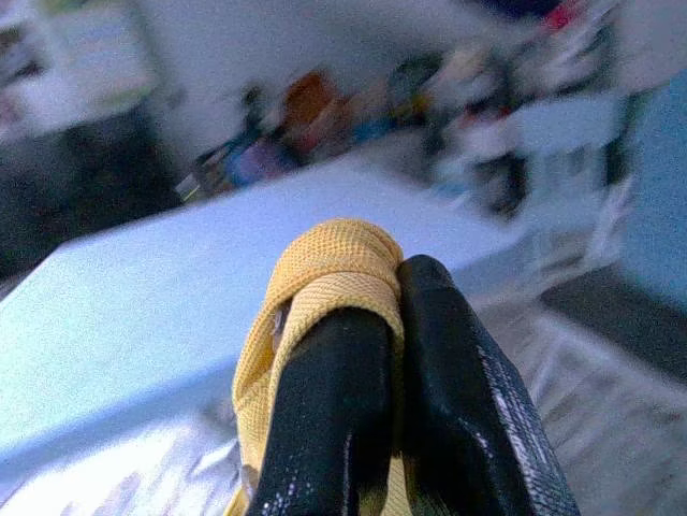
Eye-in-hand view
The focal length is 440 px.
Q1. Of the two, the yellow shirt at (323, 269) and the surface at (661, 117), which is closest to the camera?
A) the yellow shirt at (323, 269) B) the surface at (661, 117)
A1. A)

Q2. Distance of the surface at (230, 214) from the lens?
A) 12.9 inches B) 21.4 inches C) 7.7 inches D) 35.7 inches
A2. D)

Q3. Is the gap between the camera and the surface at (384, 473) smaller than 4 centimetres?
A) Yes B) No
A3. B)

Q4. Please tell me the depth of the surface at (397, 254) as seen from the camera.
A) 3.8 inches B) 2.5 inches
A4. A)

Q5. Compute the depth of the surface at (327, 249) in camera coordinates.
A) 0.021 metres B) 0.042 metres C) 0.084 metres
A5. C)

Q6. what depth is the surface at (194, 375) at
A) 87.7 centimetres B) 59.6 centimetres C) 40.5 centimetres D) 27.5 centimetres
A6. C)

